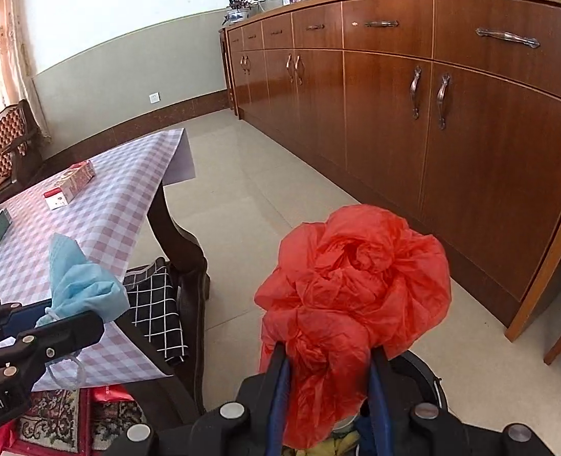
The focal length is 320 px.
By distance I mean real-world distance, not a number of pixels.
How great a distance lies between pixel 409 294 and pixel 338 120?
1056mm

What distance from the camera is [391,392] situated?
77mm

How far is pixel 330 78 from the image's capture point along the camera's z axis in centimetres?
101.6

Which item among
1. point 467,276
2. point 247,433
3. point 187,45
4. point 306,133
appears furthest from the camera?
point 187,45

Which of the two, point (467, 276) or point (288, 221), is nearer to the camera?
point (467, 276)

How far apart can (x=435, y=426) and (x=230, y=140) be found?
204.8cm

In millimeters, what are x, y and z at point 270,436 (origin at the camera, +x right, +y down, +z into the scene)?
(-4, 52, 67)

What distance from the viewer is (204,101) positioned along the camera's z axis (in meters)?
2.691

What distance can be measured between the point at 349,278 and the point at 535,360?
0.768 meters

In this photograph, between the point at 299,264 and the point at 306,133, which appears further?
the point at 306,133

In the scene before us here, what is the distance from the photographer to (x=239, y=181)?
4.732ft

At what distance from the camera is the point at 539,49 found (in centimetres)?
33.7

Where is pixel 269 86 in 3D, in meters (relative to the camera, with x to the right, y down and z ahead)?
(-0.078, -0.761, 1.570)

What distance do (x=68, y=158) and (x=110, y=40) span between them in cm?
110.8

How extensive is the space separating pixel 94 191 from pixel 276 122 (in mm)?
1338

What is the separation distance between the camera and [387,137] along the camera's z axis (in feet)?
2.785

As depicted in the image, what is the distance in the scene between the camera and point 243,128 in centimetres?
217.1

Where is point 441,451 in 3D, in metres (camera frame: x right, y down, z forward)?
(0.035, 0.049, 0.050)

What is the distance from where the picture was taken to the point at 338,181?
1243 millimetres

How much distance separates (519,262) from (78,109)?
3.117m

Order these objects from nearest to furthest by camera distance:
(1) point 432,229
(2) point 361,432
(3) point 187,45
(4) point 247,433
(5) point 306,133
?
(4) point 247,433
(2) point 361,432
(1) point 432,229
(5) point 306,133
(3) point 187,45

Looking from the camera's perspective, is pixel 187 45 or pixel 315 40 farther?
pixel 187 45

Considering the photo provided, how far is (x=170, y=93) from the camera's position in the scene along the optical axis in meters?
2.536
